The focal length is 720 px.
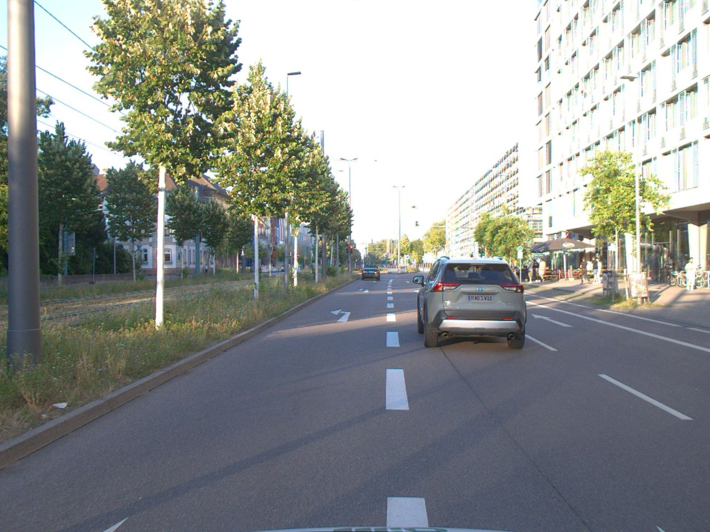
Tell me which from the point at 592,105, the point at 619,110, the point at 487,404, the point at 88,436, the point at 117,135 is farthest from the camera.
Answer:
the point at 592,105

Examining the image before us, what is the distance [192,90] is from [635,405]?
9.13 meters

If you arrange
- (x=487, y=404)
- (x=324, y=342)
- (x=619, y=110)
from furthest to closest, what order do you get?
(x=619, y=110)
(x=324, y=342)
(x=487, y=404)

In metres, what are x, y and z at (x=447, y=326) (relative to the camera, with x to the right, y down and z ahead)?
(1.56, 0.97, 12.09)

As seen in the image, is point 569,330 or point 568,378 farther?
point 569,330

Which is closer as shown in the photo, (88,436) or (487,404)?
(88,436)

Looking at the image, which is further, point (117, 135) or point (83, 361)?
point (117, 135)

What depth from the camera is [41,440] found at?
5.79 m

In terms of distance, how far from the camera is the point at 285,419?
23.3 ft

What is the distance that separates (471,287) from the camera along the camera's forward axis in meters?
12.1

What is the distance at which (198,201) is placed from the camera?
5410 cm

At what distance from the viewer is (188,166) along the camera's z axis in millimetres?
13069

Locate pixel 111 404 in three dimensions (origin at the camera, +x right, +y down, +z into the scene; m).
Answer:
(-2.49, 1.35, 7.31)

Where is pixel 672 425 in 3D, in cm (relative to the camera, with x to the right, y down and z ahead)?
(309, 148, 700)

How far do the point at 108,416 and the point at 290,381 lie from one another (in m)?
2.71

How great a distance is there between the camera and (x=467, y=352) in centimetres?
1246

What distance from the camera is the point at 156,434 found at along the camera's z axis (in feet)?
20.8

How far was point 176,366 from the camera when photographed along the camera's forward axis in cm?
973

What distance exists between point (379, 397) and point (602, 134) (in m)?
50.5

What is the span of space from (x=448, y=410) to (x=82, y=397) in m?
3.81

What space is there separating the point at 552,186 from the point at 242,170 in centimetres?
6221

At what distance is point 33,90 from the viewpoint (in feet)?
26.8

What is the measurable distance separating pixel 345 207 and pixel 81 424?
4691 centimetres
